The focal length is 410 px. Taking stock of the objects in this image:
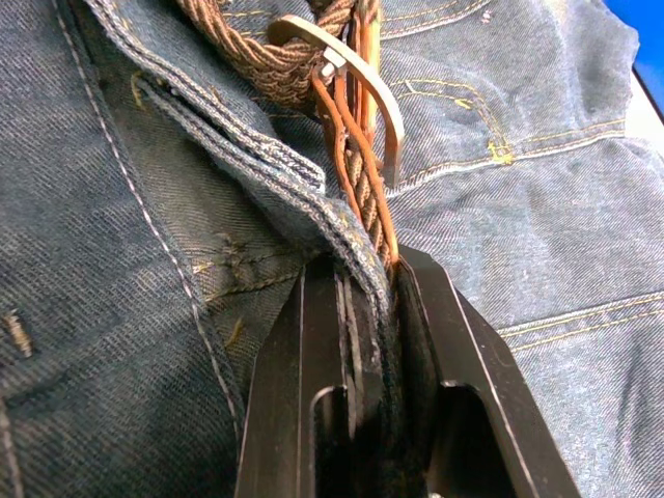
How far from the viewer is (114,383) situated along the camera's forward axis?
0.085 meters

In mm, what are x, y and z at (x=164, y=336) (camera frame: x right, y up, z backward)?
(-38, -20, -91)

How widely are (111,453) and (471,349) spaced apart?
72 mm

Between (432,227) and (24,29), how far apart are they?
131 millimetres

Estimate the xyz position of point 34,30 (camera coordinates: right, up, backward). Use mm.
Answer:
(-79, 57, -106)

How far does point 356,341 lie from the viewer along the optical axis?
6.6cm

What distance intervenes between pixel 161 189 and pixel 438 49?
0.150m

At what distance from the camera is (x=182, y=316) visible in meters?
0.094

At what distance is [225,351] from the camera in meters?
0.097

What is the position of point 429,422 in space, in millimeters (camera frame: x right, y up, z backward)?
(14, -26, -60)

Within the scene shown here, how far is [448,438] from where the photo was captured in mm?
60

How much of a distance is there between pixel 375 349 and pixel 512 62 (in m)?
0.197

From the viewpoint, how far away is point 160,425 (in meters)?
0.085

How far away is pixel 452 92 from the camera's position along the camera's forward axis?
177 millimetres

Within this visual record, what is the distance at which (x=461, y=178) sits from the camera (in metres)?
0.158

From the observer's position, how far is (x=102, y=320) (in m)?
0.088

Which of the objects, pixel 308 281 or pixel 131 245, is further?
pixel 131 245

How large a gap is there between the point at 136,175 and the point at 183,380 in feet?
0.174

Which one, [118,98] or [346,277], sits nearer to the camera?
[346,277]

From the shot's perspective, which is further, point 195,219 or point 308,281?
point 195,219

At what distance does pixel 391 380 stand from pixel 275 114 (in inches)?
3.21
